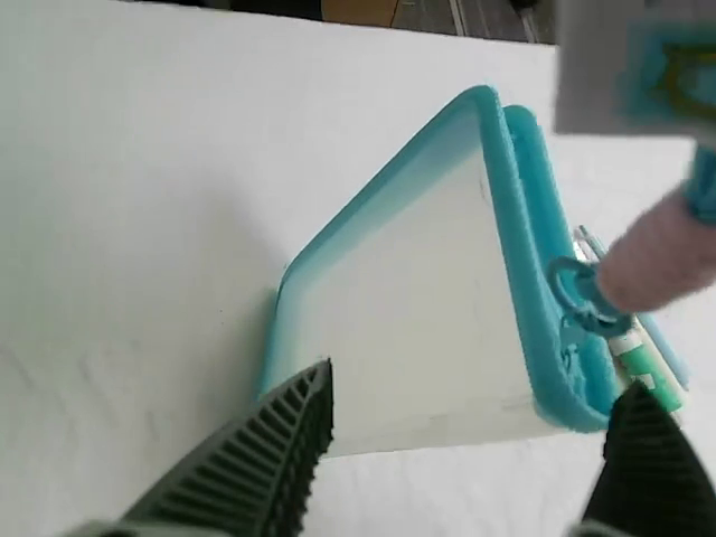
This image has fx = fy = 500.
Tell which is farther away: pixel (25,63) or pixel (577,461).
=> Pixel (25,63).
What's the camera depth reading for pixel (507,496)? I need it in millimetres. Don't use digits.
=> Three hundred nine millimetres.
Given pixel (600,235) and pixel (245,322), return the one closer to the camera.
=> Pixel (245,322).
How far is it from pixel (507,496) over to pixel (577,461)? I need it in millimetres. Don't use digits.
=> Fifty-two millimetres.
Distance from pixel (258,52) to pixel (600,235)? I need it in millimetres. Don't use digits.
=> Three hundred seven millimetres.
